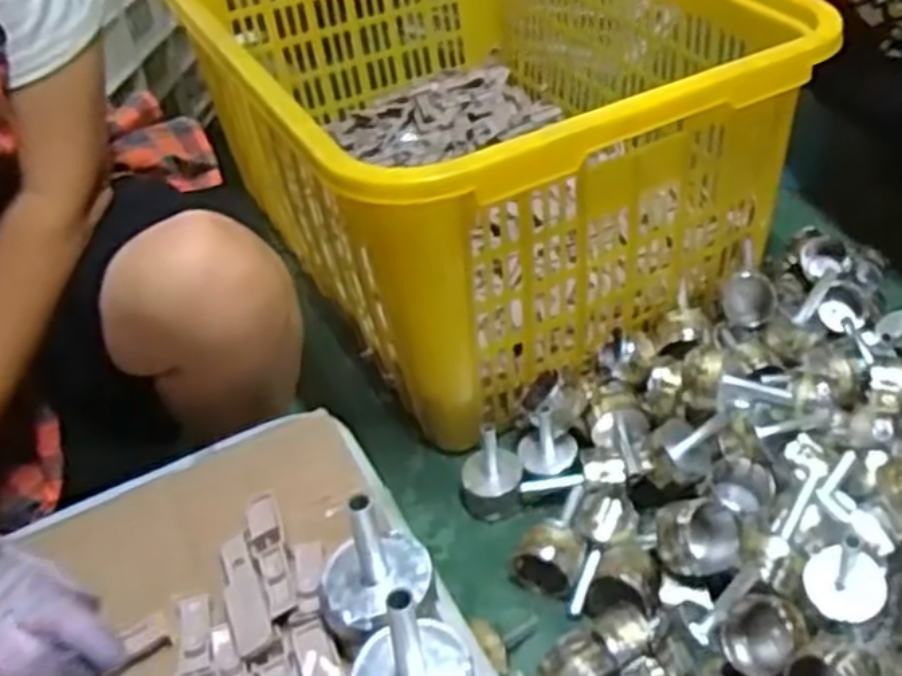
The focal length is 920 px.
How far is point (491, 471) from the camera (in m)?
0.926
